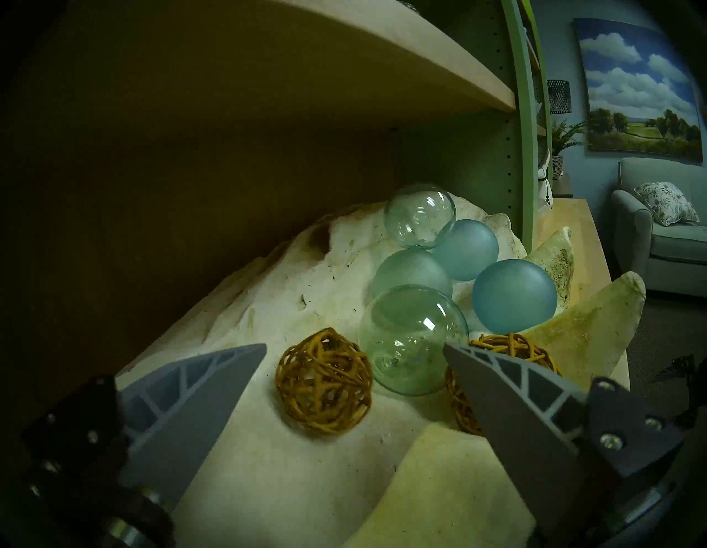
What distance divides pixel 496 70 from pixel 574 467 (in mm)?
578

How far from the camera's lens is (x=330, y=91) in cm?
19.7

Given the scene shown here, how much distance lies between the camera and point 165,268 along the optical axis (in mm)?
285

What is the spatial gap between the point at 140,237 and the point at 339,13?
11.36 inches

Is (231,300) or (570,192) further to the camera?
(570,192)

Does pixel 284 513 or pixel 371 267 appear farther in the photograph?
pixel 371 267

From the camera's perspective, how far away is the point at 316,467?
0.174 m

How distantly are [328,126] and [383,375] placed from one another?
36.2cm

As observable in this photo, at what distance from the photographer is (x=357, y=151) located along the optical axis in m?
0.508

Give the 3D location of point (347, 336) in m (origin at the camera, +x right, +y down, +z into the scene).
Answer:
(-0.006, 0.071, 0.313)

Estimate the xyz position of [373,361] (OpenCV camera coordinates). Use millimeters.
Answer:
(21, 85, 260)

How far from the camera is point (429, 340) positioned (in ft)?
0.767

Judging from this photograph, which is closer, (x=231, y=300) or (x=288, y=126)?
(x=231, y=300)

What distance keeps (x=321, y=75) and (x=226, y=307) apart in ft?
0.681

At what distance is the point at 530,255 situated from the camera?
1.052 feet

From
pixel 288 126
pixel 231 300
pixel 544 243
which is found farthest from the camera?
pixel 288 126

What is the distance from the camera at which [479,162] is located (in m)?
0.493

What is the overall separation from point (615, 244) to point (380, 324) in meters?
2.744

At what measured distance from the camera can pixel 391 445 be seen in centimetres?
18.2

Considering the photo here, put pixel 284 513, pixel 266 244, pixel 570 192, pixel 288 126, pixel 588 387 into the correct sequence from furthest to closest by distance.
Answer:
1. pixel 570 192
2. pixel 266 244
3. pixel 288 126
4. pixel 588 387
5. pixel 284 513

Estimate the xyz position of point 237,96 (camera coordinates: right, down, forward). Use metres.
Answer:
(-0.078, -0.122, 0.166)

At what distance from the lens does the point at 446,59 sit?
0.166 meters

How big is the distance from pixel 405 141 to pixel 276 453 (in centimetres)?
59.3
